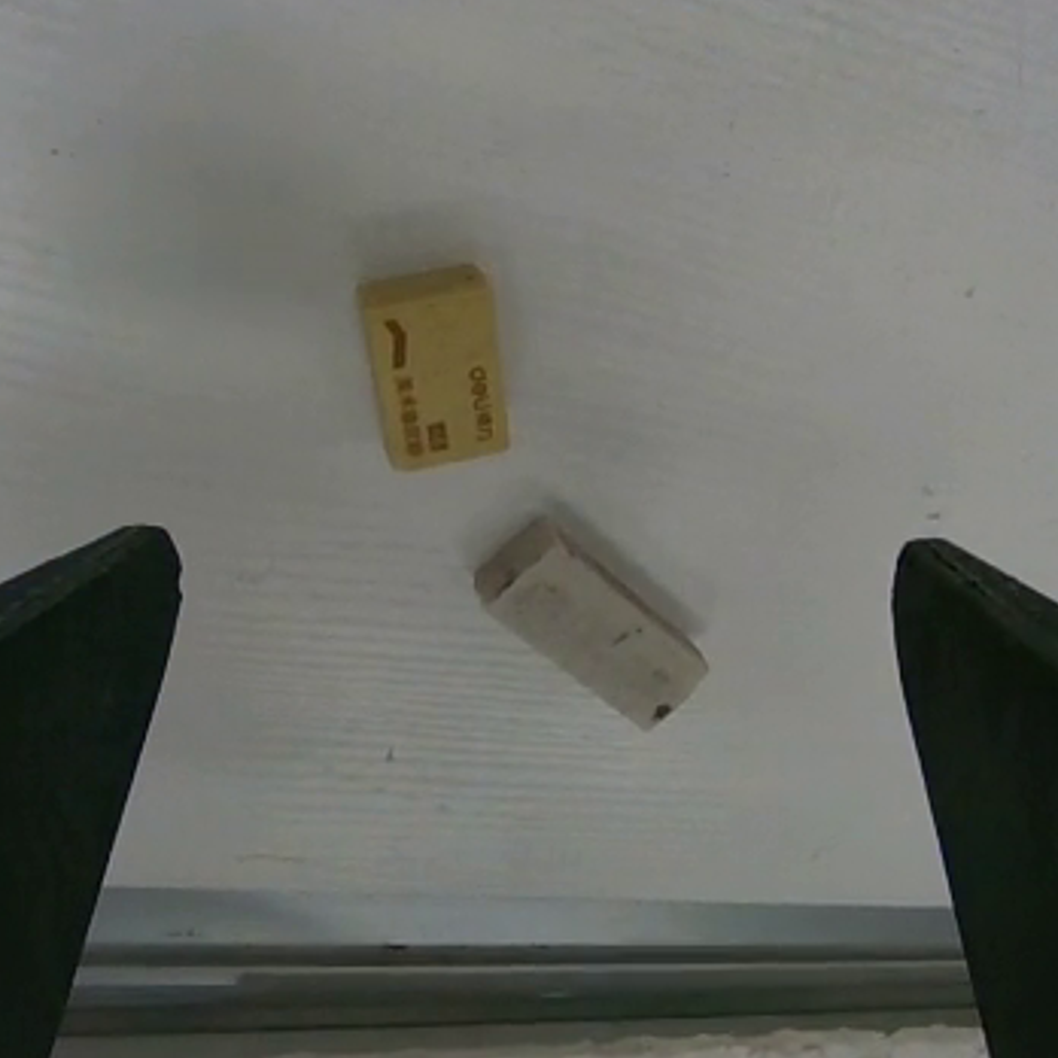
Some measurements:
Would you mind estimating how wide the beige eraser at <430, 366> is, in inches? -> 0.8 inches, roughly.
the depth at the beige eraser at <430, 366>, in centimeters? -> Around 20.1 centimeters.
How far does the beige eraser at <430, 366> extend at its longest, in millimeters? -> I'd guess 34 millimeters.
